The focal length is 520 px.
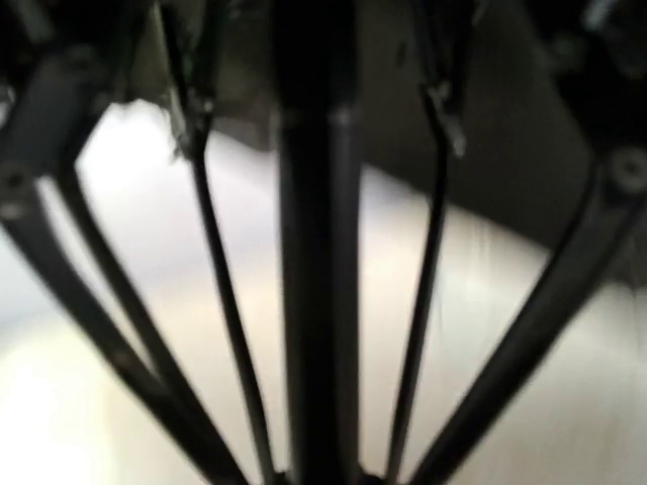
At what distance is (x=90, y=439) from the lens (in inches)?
14.43

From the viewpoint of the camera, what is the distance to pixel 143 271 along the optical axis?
651 mm

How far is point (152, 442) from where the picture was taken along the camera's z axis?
13.93 inches

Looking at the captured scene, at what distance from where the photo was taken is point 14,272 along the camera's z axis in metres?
0.59

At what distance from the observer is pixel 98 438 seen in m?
0.37

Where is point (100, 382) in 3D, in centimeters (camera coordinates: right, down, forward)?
(-19.5, 12.5, 43.3)

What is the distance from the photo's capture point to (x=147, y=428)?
14.52 inches

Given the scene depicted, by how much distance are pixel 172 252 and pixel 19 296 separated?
0.21 meters

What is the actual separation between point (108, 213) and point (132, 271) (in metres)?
0.08

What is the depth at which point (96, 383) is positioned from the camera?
43.3cm

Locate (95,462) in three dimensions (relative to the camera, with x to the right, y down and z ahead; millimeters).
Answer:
(-163, 160, 342)

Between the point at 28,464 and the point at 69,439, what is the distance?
3.7 centimetres

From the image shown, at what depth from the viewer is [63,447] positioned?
362 millimetres

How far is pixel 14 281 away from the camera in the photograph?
1.944ft

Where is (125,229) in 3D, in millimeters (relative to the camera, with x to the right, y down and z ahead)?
(-242, -16, 626)
